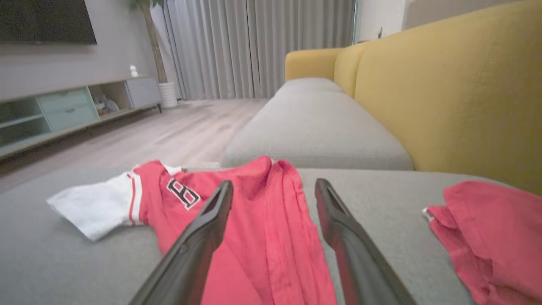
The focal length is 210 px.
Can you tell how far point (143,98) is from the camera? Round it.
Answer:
252 cm.
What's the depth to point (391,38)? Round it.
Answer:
91 cm.
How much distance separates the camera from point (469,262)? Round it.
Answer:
19 cm.
